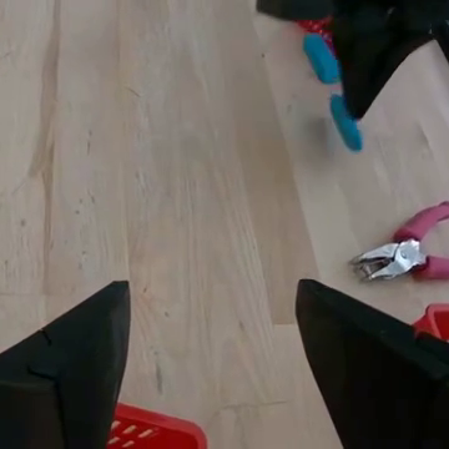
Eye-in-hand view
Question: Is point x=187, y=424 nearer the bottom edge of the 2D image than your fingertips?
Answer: Yes.

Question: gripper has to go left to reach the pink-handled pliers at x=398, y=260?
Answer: No

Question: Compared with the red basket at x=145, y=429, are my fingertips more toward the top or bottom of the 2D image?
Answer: The fingertips are closer to the top edge than the red basket at x=145, y=429.

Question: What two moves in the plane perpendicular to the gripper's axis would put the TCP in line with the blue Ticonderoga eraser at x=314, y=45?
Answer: 13.1 centimetres to the right and 8.3 centimetres up.

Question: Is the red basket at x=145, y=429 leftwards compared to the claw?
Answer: Yes

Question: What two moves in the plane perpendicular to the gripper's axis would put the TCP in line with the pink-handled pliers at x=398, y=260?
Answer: Shift 15.8 centimetres to the right and 7.5 centimetres down.

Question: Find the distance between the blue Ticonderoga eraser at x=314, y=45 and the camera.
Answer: That's 40.6 centimetres.

